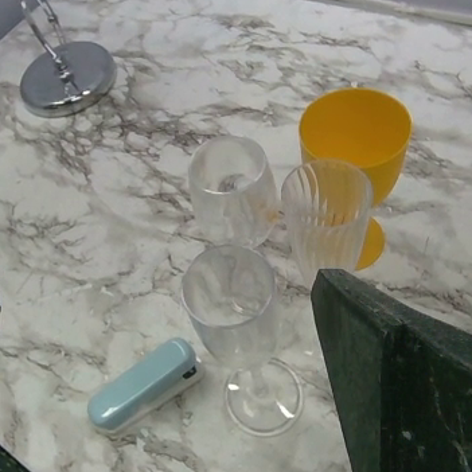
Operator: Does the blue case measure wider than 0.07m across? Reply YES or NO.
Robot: NO
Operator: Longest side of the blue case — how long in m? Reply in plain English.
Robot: Roughly 0.103m.
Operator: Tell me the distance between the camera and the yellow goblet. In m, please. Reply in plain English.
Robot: I'd estimate 0.433m.
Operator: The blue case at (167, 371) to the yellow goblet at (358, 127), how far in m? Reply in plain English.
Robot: Straight line: 0.257m.
